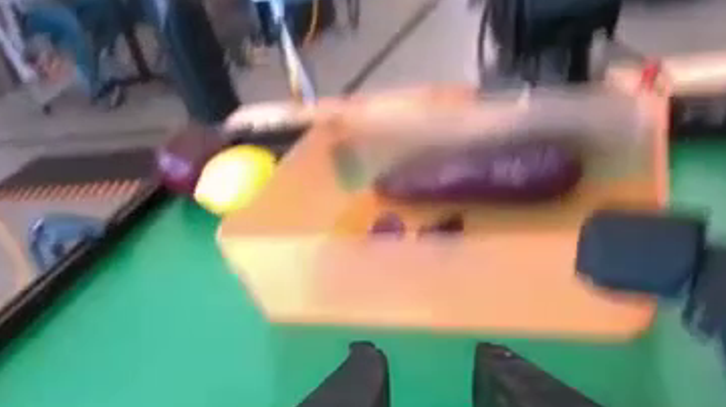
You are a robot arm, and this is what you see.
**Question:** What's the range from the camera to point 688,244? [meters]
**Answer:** It's about 0.204 meters away.

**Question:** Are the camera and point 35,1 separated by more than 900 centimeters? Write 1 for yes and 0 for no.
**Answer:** 0

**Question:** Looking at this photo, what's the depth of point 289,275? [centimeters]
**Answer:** 38.5 centimeters, roughly.

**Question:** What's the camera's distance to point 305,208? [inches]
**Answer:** 18.9 inches, roughly.

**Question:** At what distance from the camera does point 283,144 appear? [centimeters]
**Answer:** Roughly 67.9 centimeters.

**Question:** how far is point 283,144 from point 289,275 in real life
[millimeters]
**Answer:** That's roughly 314 millimeters.

